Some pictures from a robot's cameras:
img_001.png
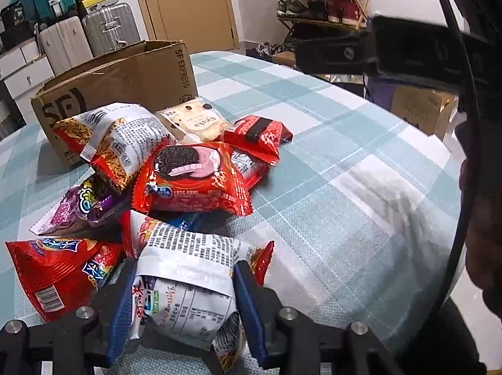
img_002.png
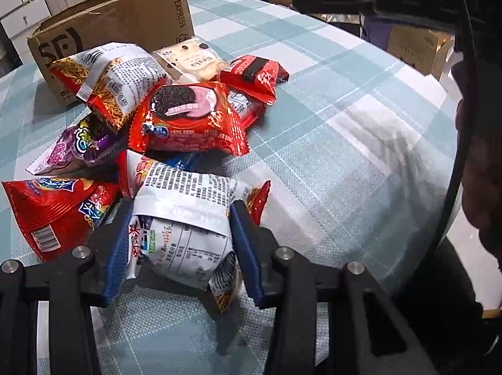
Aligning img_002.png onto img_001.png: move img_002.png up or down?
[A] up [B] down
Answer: [B]
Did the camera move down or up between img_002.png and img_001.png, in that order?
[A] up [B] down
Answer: [A]
